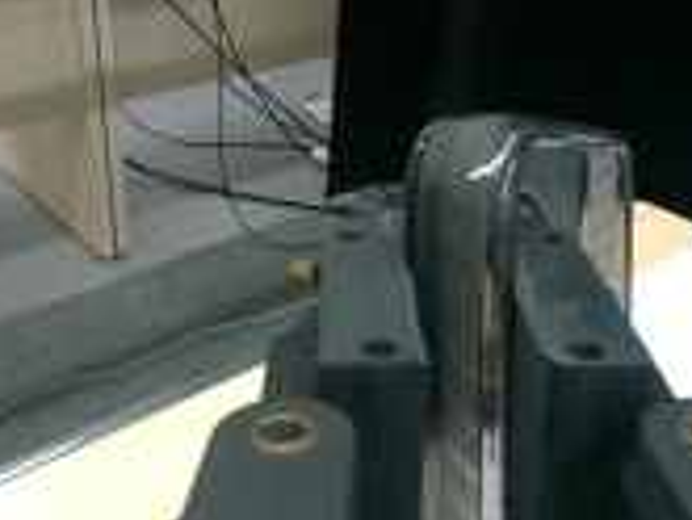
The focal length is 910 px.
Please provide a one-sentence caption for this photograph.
A shiny, round-cornered object stands between the dark jaws of a gripper, with loose cables in the background.

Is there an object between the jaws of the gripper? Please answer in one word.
Yes

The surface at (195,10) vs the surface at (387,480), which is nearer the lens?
the surface at (387,480)

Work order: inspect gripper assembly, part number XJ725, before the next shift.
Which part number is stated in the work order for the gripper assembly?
Part number XJ725

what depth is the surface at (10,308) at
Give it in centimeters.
169.4 centimeters

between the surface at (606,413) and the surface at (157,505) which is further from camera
the surface at (157,505)

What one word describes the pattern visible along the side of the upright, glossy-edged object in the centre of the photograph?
Ribbed

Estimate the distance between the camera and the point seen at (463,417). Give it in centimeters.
9.7 centimeters

